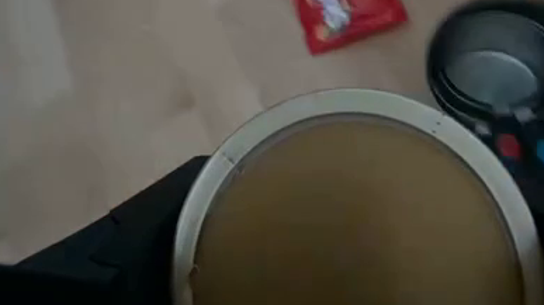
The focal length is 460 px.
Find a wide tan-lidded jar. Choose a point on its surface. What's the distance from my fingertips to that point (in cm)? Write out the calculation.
Where the fingertips would meet: at (339, 174), depth ≈ 10.9 cm
Wide tan-lidded jar: at (356, 242), depth ≈ 7.6 cm
Ahead = object depth - fingertip depth = 7.6 - 10.9 = -3.3 cm
Right of the fingertips ≈ 0.0 cm
Down from the fingertips ≈ 0.6 cm
Straight-line distance = sqrt(ahead^2 + right^2 + down^2) = sqrt((-3.3)^2 + 0.0^2 + 0.6^2) = 3.4 cm
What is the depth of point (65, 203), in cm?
33.8
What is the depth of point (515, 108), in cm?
23.0
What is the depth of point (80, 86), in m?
0.369
